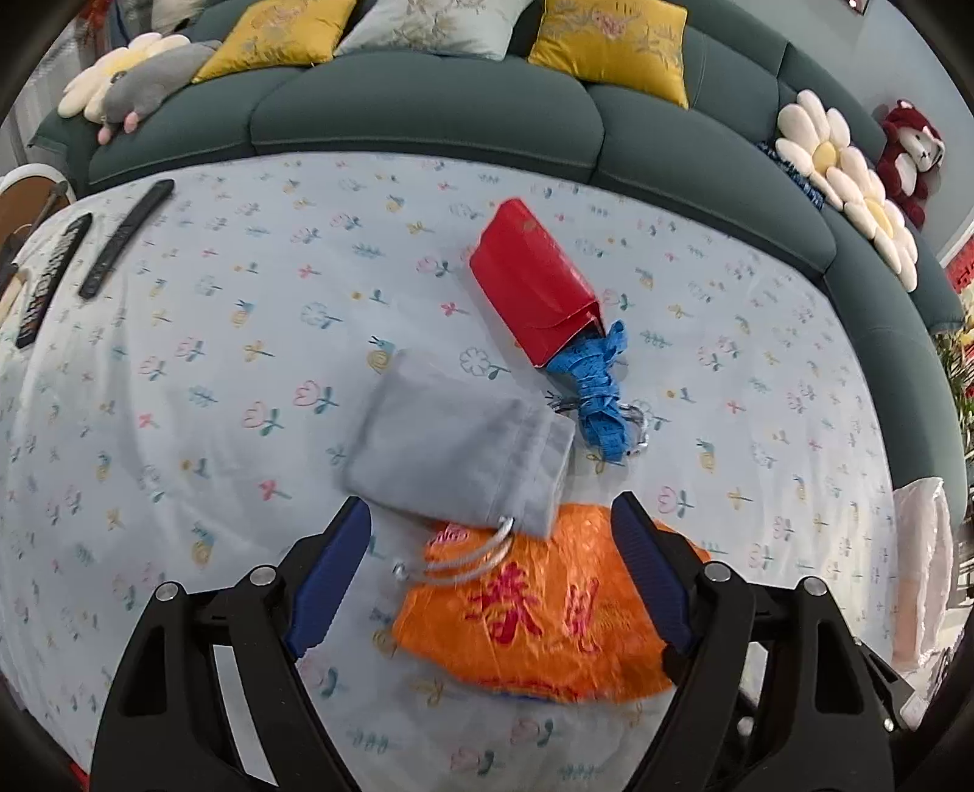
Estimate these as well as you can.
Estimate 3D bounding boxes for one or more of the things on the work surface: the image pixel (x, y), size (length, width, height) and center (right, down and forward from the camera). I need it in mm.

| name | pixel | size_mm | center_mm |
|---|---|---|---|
| blue cord bundle | [588, 359] | [73, 39, 20] | [49, -3, 186] |
| red box | [537, 291] | [94, 33, 39] | [22, -63, 201] |

